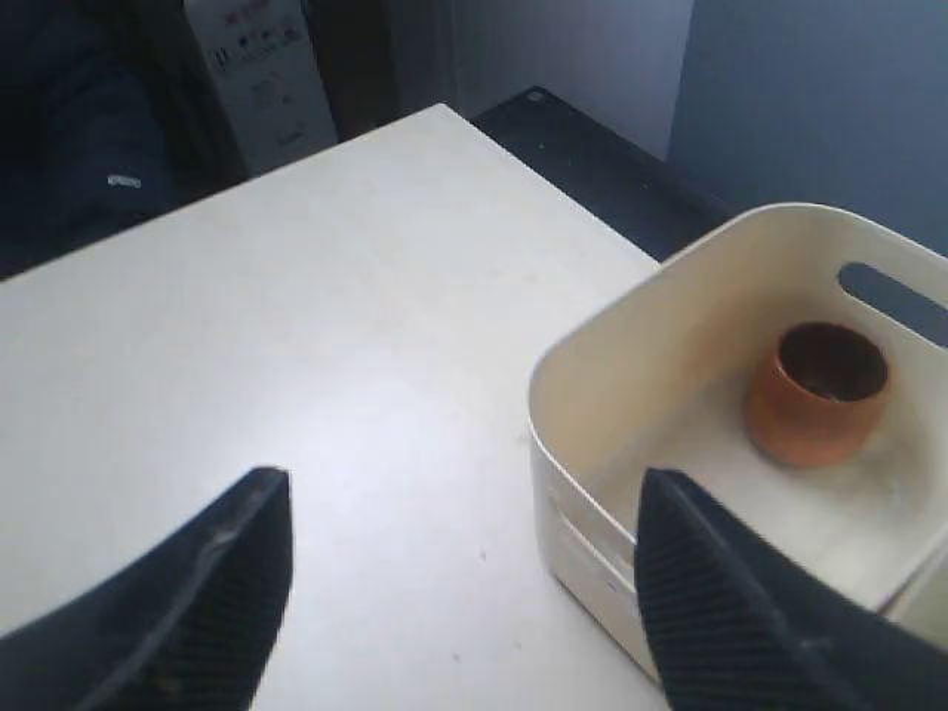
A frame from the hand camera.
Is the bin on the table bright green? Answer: No, the bin is cream or off-white.
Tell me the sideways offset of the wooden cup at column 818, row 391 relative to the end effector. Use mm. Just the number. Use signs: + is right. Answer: 213
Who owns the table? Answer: The photo can't show who owns the table.
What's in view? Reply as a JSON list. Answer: ["table", "bin", "cup", "gripper fingers", "cardboard box"]
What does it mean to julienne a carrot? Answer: Cut it into thin matchsticks
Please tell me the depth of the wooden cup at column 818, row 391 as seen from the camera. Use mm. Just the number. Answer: 444
